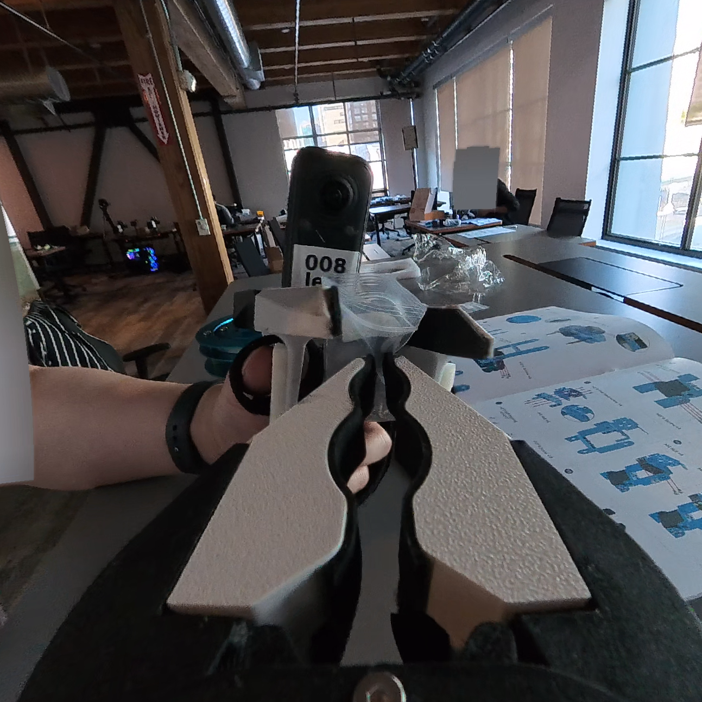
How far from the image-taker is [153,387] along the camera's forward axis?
1.055 feet

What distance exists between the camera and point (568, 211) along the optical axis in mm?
3479

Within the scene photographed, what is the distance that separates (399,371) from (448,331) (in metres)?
0.033

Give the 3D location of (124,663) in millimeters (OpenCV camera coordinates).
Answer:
(-29, 41, 56)

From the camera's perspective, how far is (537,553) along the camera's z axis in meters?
0.066

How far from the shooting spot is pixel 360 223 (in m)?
0.262

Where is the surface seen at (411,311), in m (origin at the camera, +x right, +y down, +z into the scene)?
(0.020, -0.012, 0.140)

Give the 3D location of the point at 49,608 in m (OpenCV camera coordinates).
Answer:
(-0.159, 0.138, 0.234)

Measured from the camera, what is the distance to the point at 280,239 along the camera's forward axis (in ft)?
15.014

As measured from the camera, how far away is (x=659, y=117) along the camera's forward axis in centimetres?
428.1

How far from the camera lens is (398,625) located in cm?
18.9

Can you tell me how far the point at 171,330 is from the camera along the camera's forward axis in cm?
492.7

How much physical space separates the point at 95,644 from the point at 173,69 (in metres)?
4.221

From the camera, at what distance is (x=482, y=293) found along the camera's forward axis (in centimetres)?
68.0
